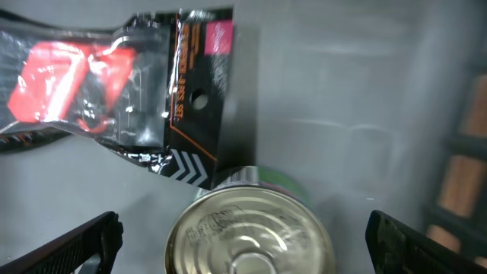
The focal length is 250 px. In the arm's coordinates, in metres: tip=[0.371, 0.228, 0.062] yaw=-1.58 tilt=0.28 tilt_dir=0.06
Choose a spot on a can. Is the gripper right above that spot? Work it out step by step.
Can: pixel (247, 230)
Where the gripper would land: (242, 206)
Error right in the image ≈ 0.002 m
Error up in the image ≈ -0.012 m
Image right, in the arm's axes = (cos(yaw), sin(yaw)) = (cos(-1.58), sin(-1.58)) = (-0.009, -1.000)
Image up, in the arm's axes = (-sin(yaw), cos(yaw)) = (1.000, -0.009)
Move = error right × image right + error up × image up = 0.002 × (-0.009, -1.000) + (-0.012) × (1.000, -0.009) = (-0.012, -0.002) m
New position = tip + move = (0.371, 0.228) + (-0.012, -0.002) = (0.359, 0.226) m
Length of the move = √((-0.012)² + (-0.002)²) = 0.012 m
Lined up (within 0.02 m)? 0.012 < 0.02, so yes
